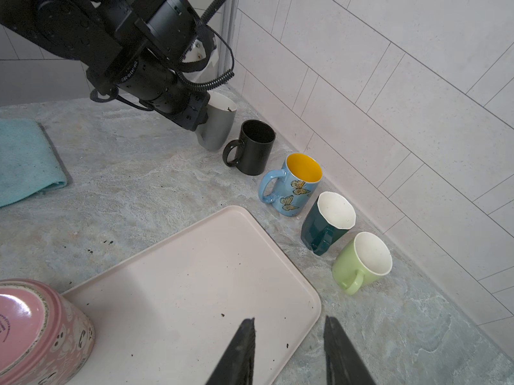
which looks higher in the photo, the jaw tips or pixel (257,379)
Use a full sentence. The jaw tips are higher in the photo.
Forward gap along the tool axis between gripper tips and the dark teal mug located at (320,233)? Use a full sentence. The gripper's remaining advance to be level with the dark teal mug located at (320,233) is 28.8 cm.
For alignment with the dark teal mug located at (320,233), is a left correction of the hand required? No.
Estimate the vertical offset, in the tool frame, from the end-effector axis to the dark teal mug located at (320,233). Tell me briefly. Move the gripper 14.2 cm down.
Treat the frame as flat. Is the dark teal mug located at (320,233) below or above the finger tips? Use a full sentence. In the frame, the dark teal mug located at (320,233) is above the finger tips.
